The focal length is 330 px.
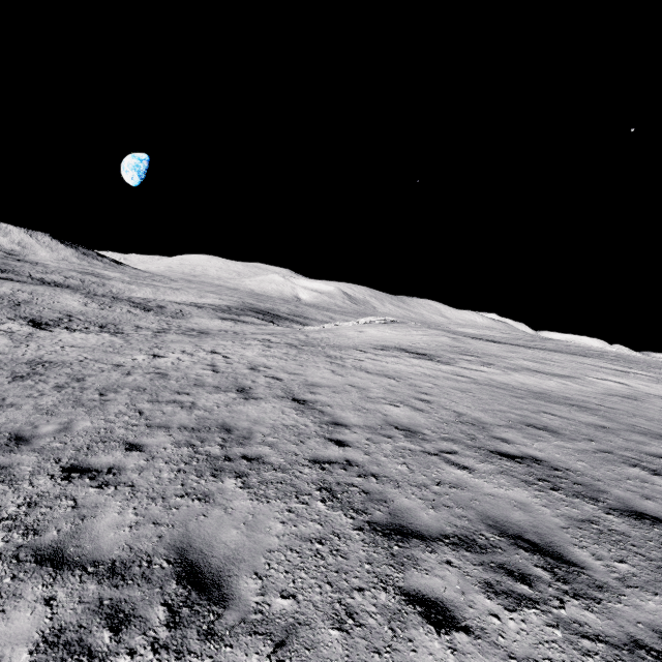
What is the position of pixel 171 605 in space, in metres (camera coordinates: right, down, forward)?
(-1.52, 2.61, 3.15)

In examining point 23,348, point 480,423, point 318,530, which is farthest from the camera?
point 23,348

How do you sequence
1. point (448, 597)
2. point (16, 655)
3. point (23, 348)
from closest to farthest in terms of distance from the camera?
point (16, 655), point (448, 597), point (23, 348)

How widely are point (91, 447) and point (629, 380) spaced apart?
2608 cm

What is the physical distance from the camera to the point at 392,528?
14.8ft

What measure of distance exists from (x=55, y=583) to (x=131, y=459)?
9.21 feet

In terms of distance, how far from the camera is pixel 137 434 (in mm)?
7102

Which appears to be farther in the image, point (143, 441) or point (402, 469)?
point (143, 441)

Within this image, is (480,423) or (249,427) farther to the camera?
(480,423)

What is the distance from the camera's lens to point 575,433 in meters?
9.06

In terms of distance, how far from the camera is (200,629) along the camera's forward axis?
116 inches

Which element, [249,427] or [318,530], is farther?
[249,427]

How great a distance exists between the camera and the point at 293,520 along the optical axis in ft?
14.8

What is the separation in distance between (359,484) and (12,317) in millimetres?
40490

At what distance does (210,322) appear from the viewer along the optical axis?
46562 millimetres

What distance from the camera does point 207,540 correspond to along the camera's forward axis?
13.3 feet

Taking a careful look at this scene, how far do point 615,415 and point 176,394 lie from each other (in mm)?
15083

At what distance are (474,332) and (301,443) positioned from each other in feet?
143

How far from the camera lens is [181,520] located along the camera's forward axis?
4375 millimetres

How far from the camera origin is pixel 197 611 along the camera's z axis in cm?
311

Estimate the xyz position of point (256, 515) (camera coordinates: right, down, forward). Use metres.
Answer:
(-1.04, 2.56, 4.58)

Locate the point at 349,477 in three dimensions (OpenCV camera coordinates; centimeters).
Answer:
(32, 257, 581)

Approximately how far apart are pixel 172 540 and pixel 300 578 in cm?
166
